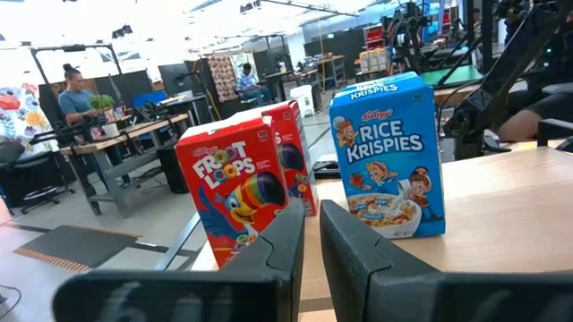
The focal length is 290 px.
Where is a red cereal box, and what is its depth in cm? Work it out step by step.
Location: (226, 148)
Opposite edges: (194, 200), (283, 179)
Size in the image = √((283 − 194)² + (200 − 179)²) = 91 px
Real size ≈ 7.2 cm
Distance from the camera = focal length × real size / size in the image = 290 × 7.2 / 91 = 22.9 cm
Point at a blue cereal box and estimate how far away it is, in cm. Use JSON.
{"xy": [382, 112], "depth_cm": 21.0}
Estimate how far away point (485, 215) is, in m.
0.249
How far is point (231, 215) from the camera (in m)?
0.229
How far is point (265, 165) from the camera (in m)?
0.217
